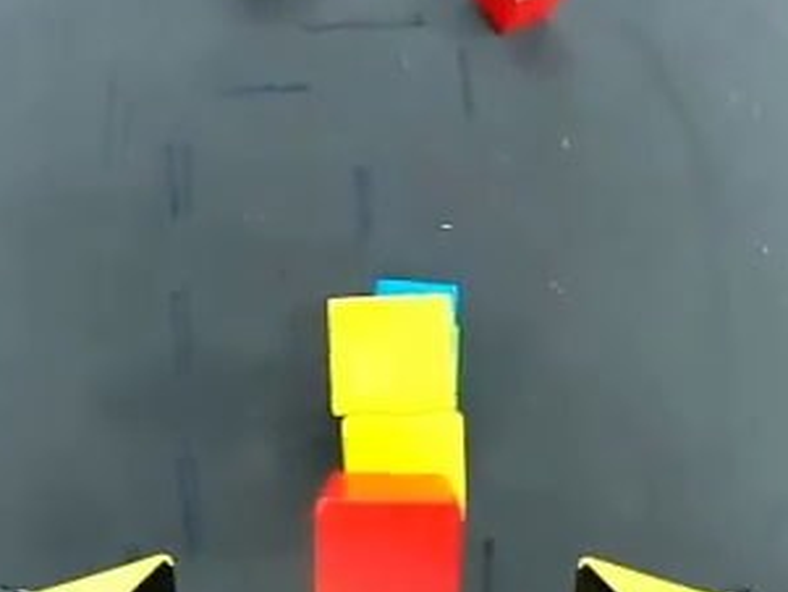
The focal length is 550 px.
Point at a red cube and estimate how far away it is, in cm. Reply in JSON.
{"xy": [386, 530], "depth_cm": 10.9}
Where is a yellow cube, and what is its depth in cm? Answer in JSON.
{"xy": [391, 341], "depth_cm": 13.8}
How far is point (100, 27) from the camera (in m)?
0.224
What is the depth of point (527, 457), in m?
0.227
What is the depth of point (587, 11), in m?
0.222
